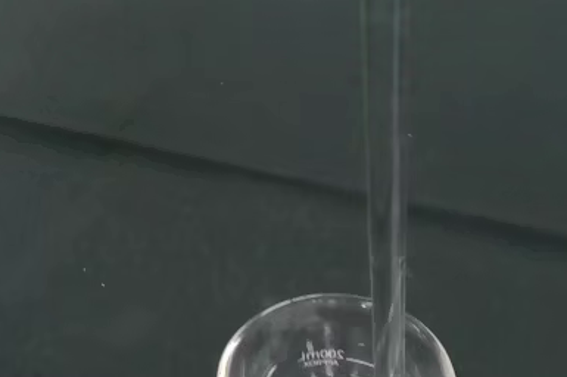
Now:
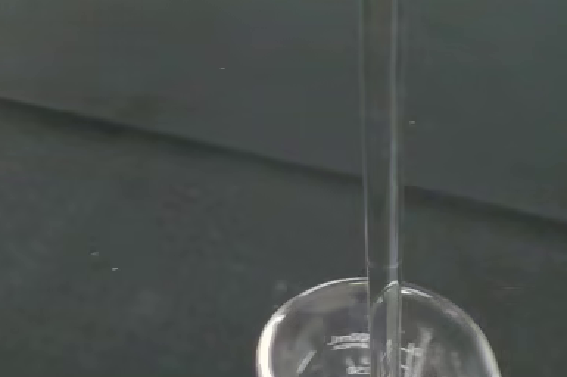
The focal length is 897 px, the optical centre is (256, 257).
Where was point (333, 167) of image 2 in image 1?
[325, 181]
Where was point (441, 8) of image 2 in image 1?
[441, 20]
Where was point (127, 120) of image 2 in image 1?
[122, 135]
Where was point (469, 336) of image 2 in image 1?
[432, 354]
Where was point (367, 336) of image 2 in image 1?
[336, 352]
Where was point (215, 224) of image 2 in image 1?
[204, 239]
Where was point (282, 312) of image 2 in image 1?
[243, 331]
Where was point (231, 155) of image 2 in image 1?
[224, 170]
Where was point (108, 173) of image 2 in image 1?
[100, 188]
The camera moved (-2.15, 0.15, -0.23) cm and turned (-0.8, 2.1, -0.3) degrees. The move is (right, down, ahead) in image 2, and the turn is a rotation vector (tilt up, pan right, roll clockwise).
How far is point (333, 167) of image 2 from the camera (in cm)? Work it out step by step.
Same point in image 1: (325, 181)
Lens distortion: small
Without the rotation = (325, 181) rotated by (0.8, -2.1, 0.3) degrees = (293, 169)
Parallax in x = 293 - 333 = -40 px
Pixels from centre = 293 - 256 = 37 px
Depth = (focal length × move right - pixels from centre × move ahead) / parallax = (897 × (-2.15) - 37 × (-0.23)) / (-40) = (-1928.55 - (-8.51)) / (-40) = -1920.04 / (-40) = 48.0 cm
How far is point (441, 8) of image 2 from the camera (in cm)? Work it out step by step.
Same point in image 1: (441, 20)
Lens distortion: small
Without the rotation = (441, 20) rotated by (0.8, -2.1, 0.3) degrees = (409, 9)
Parallax in x = 409 - 441 = -32 px
Pixels from centre = 409 - 256 = 153 px
Depth = (focal length × move right - pixels from centre × move ahead) / parallax = (897 × (-2.15) - 153 × (-0.23)) / (-32) = (-1928.55 - (-35.19)) / (-32) = -1893.36 / (-32) = 59.2 cm
